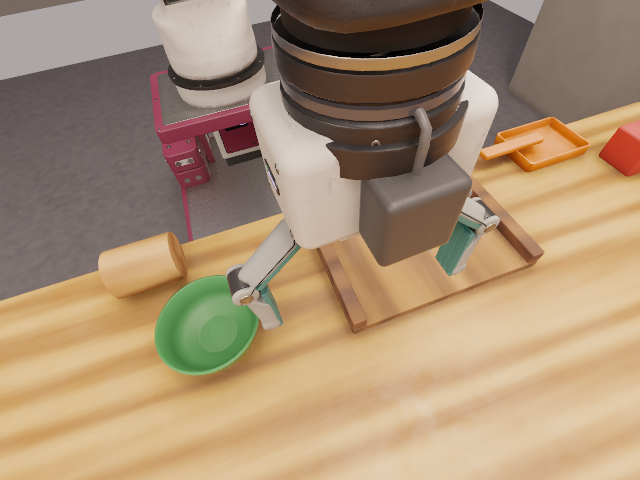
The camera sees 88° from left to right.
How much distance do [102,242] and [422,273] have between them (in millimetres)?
1531

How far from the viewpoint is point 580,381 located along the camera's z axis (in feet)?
0.982

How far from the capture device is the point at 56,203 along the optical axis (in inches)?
63.97

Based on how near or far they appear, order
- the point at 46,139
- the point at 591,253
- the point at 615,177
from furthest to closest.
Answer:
the point at 46,139 → the point at 615,177 → the point at 591,253

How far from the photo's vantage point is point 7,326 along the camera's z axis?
1.220 ft

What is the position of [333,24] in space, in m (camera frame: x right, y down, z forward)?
(0.003, -0.047, 0.073)

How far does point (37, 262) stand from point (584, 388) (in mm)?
1829

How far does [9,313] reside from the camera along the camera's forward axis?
1.252 ft

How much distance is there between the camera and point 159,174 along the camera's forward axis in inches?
66.96

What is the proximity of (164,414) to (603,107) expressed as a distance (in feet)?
6.503

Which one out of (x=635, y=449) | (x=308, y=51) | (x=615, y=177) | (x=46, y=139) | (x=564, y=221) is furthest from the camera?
(x=46, y=139)

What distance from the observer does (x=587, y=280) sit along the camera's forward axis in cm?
35.7

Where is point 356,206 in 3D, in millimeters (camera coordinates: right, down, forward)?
(14, -13, 127)

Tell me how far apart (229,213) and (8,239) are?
114.5 centimetres

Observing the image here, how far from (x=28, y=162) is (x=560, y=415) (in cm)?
246.6

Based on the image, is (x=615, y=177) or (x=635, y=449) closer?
(x=635, y=449)

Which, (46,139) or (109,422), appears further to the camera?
(46,139)

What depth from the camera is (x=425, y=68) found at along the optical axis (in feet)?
0.278

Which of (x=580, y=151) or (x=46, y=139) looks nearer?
(x=580, y=151)

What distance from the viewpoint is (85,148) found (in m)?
1.878

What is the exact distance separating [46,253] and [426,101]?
5.977 ft

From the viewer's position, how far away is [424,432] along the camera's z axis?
11.19 inches

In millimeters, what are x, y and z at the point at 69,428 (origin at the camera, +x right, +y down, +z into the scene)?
(-231, 174, 305)
